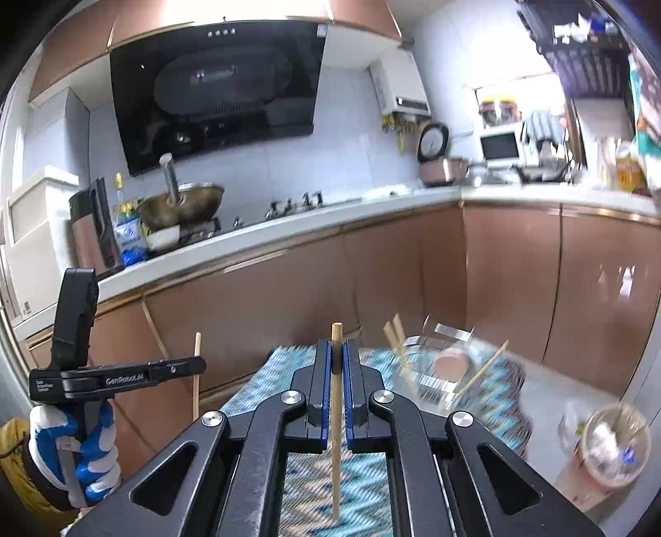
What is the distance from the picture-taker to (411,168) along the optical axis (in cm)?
148.4

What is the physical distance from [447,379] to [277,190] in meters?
1.102

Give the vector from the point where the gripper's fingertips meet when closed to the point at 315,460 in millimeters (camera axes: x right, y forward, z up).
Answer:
(-34, 207, -250)

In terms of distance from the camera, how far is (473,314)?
1.079m

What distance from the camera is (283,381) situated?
0.553 metres

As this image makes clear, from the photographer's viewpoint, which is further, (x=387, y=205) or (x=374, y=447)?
(x=387, y=205)

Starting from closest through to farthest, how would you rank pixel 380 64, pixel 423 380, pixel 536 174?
1. pixel 423 380
2. pixel 536 174
3. pixel 380 64

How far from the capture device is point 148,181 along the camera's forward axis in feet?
2.788

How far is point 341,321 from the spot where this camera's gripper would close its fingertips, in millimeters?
656

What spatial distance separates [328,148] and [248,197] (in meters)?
0.499

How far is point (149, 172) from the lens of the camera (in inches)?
33.14

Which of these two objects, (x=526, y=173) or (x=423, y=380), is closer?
(x=423, y=380)

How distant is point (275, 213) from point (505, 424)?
34.60 inches

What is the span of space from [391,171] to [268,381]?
4.421 ft

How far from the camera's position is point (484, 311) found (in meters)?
1.013

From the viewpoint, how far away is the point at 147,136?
676 mm

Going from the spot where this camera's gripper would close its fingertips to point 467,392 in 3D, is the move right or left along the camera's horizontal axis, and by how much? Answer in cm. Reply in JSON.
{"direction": "right", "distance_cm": 18.0}

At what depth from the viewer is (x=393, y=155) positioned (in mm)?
1406

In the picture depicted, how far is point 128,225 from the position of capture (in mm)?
643

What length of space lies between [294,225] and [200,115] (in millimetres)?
621

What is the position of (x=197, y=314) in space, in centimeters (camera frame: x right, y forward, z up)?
(-34.6, 56.6, -8.3)

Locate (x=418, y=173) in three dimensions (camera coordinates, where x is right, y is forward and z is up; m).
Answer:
(0.543, 1.516, 0.715)

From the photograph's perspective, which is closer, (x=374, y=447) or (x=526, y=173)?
(x=374, y=447)

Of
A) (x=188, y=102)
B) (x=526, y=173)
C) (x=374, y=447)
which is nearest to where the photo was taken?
(x=374, y=447)

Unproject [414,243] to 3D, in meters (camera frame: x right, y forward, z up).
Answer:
(0.274, 0.860, 0.135)

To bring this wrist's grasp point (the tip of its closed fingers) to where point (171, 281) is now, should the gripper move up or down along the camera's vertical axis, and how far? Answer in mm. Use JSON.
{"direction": "up", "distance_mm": 37}

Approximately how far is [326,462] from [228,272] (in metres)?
0.472
